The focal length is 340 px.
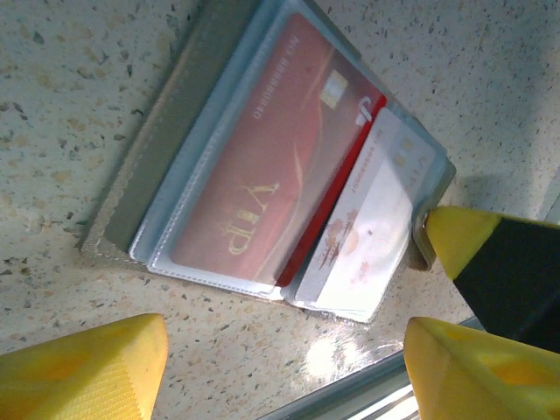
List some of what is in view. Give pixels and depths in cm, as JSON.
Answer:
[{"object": "white card", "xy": [372, 227], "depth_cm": 15.6}, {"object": "holder", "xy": [157, 149], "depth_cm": 10.2}, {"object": "red VIP card", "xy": [262, 166], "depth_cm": 11.5}]

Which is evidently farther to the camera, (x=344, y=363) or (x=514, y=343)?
(x=344, y=363)

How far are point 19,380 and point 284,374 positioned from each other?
0.446 feet

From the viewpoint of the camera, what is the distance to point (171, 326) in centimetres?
12.9

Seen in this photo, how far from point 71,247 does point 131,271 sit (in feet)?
0.066

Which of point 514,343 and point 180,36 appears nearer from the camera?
point 514,343

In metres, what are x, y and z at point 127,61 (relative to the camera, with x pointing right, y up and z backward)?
(-0.042, 0.040, -0.092)

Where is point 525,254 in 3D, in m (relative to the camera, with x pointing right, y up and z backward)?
(0.102, -0.019, -0.140)

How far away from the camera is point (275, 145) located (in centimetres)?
11.5

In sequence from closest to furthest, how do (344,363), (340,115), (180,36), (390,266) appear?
(180,36) → (340,115) → (390,266) → (344,363)

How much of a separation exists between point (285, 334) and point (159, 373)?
0.084 meters

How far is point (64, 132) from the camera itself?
9.0 cm

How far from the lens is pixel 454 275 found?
0.157 metres

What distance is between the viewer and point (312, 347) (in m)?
0.180

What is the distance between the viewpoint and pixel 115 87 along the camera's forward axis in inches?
3.65

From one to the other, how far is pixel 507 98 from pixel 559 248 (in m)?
0.107

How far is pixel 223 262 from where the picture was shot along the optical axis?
0.120 metres

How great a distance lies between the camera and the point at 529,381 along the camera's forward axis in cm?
6.7
